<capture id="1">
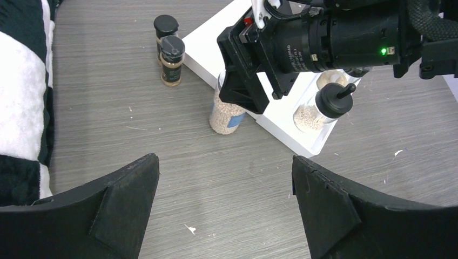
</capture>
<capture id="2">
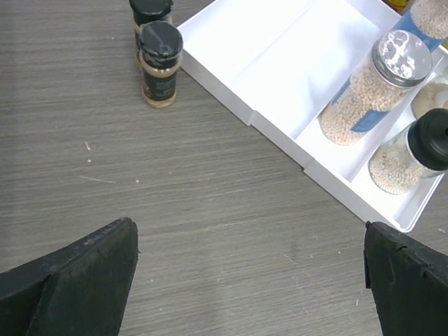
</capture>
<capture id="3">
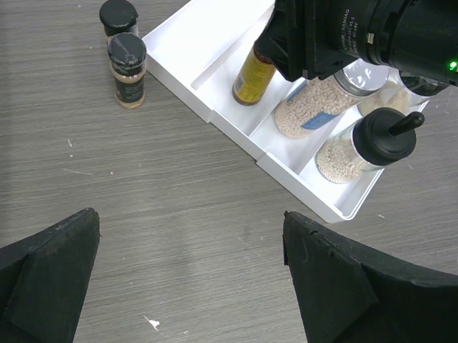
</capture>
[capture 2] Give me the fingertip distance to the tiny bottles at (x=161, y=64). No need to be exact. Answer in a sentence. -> The tiny bottles at (x=161, y=64) are located 28 cm from the end effector's fingertips.
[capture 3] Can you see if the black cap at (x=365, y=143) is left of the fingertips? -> No
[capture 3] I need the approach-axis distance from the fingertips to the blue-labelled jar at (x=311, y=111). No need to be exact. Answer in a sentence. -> Along the tool axis, the blue-labelled jar at (x=311, y=111) sits beyond the tool tip by 22 cm.
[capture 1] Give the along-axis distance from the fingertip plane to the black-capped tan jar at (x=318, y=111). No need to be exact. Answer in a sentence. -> Looking down the gripper's axis, the fingertips are behind the black-capped tan jar at (x=318, y=111) by 22 cm.
